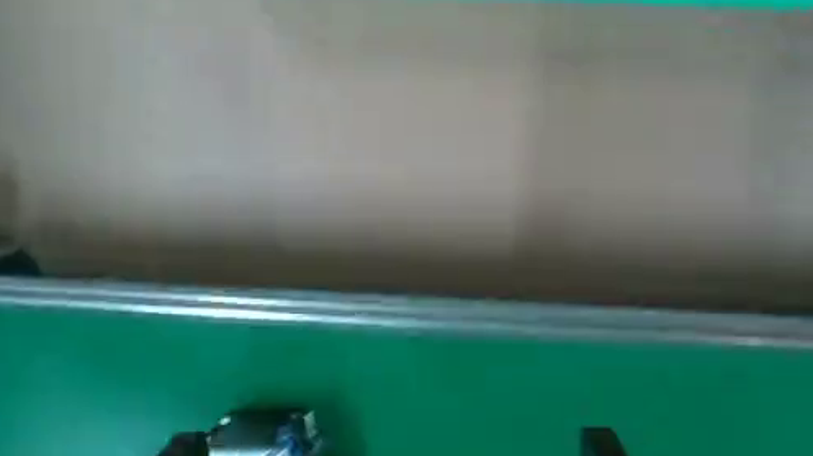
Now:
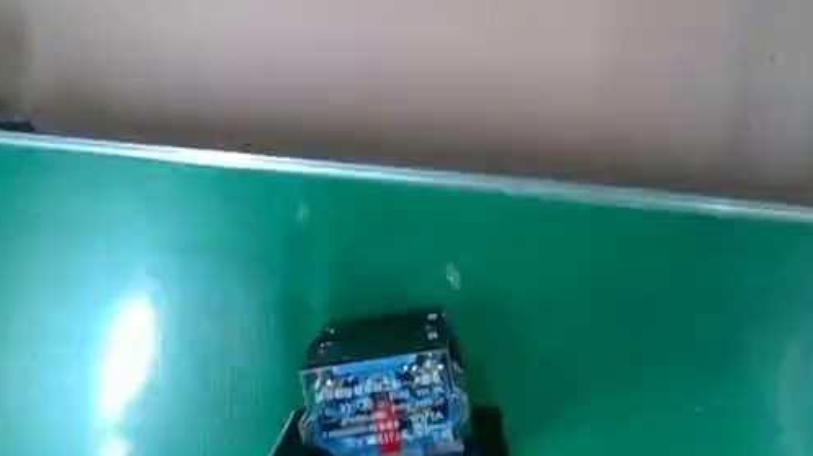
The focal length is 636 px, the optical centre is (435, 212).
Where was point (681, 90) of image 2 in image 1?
[510, 201]
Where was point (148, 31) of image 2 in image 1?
[102, 175]
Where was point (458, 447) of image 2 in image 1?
out of view
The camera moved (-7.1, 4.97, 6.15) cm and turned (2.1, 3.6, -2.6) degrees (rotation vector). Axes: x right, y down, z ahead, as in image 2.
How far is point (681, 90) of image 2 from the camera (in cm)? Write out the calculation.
In image 1: (510, 201)
Lens distortion: small
Without the rotation = (510, 201) rotated by (-2.1, -3.6, 2.6) degrees = (470, 227)
Parallax in x = 470 − 681 = -211 px
Pixels from centre = 470 − 435 = 35 px
Depth = (focal length × move right − pixels from centre × move ahead) ÷ parallax = (636 × (-7.1) − 35 × 6.15) ÷ (-211) = (-4515.6 − 215.25) ÷ (-211) = -4730.85 ÷ (-211) = 22.4 cm
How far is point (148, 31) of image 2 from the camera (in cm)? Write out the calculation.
In image 1: (102, 175)
Lens distortion: small
Without the rotation = (102, 175) rotated by (-2.1, -3.6, 2.6) degrees = (52, 181)
Parallax in y = 181 − 31 = 150 px
Pixels from centre = 181 − 212 = -31 px
Depth = (focal length × move down − pixels from centre × move ahead) ÷ parallax = (636 × 4.97 − (-31) × 6.15) ÷ 150 = (3160.92 − (-190.65)) ÷ 150 = 3351.57 ÷ 150 = 22.3 cm
